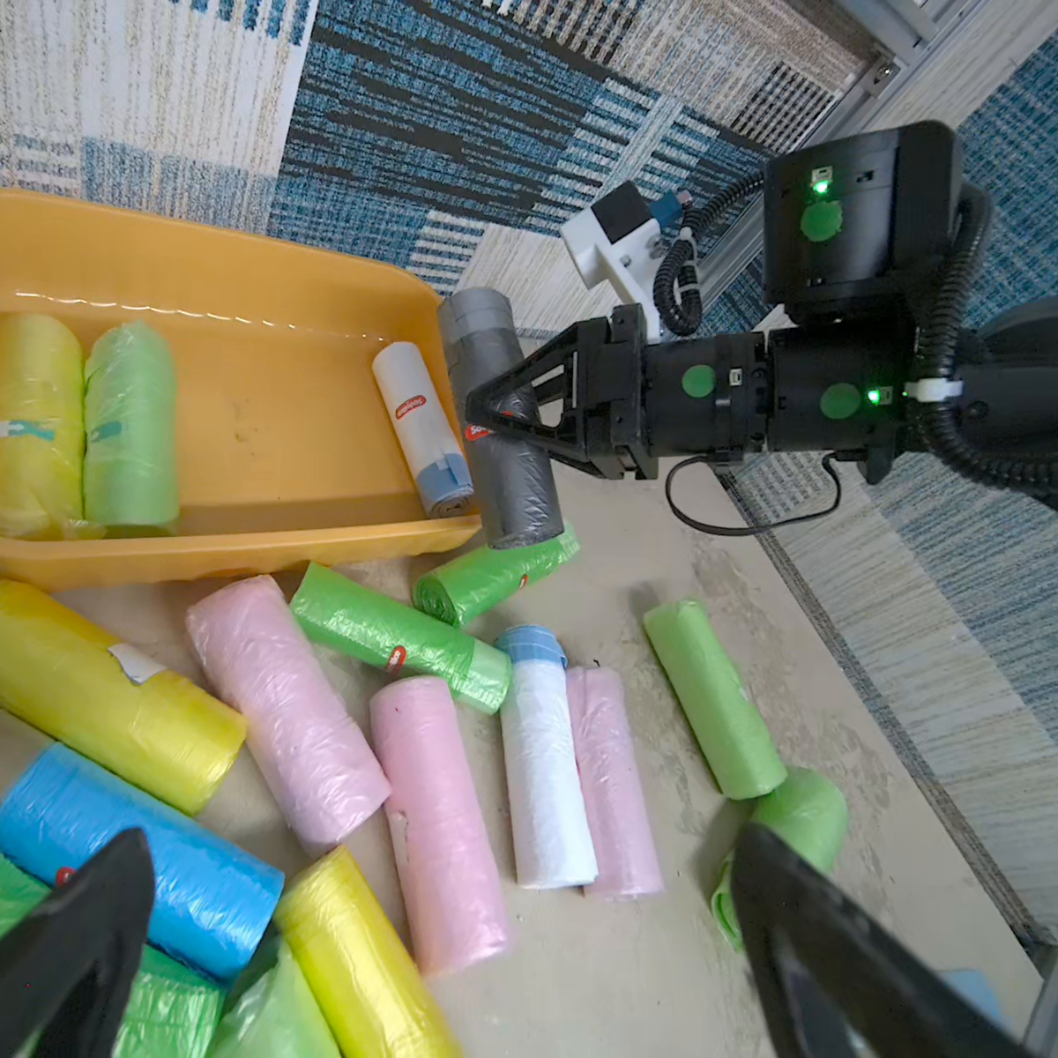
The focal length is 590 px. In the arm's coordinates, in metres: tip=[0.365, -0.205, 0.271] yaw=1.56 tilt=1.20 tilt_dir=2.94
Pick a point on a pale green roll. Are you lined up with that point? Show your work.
Pale green roll: at (130, 482)
Going straight down, the gripper lands at: (219, 959)
Gap right in the picture ≈ -0.095 m
Gap up in the picture ≈ 0.191 m
Picture right, in the arm's axes = (cos(yaw), sin(yaw)) = (cos(1.56), sin(1.56)) = (0.011, 1.000)
Picture up, in the arm's axes = (-sin(yaw), cos(yaw)) = (-1.000, 0.011)
Move = gap right × picture right + gap up × picture up = -0.095 × (0.011, 1.000) + 0.191 × (-1.000, 0.011) = (-0.192, -0.093) m
New position = tip + move = (0.365, -0.205) + (-0.192, -0.093) = (0.173, -0.298) m
Length of the move = √((-0.192)² + (-0.093)²) = 0.213 m
Lined up (within 0.02 m)? 0.213 ≥ 0.02, so no
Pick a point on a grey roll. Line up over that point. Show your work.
Grey roll: at (477, 324)
Going straight down, the gripper lands at: (219, 959)
Gap right in the picture ≈ 0.060 m
Gap up in the picture ≈ 0.283 m
Picture right, in the arm's axes = (cos(yaw), sin(yaw)) = (cos(1.56), sin(1.56)) = (0.011, 1.000)
Picture up, in the arm's axes = (-sin(yaw), cos(yaw)) = (-1.000, 0.011)
Move = gap right × picture right + gap up × picture up = 0.060 × (0.011, 1.000) + 0.283 × (-1.000, 0.011) = (-0.282, 0.063) m
New position = tip + move = (0.365, -0.205) + (-0.282, 0.063) = (0.083, -0.142) m
Length of the move = √((-0.282)² + 0.063²) = 0.289 m
Lined up before the move (within 0.02 m)? 0.289 ≥ 0.02, so no
